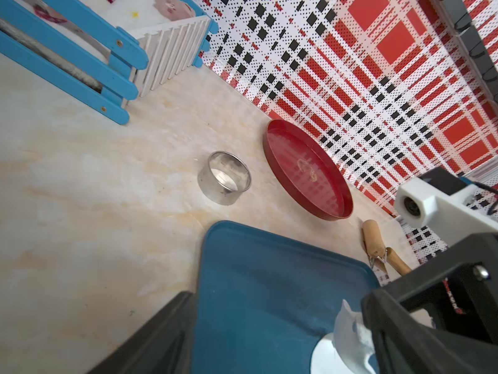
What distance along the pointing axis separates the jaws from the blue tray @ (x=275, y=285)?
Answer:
12.5 centimetres
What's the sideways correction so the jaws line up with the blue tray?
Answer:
Left 0.5 centimetres
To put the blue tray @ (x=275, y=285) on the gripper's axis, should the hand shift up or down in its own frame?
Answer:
Down
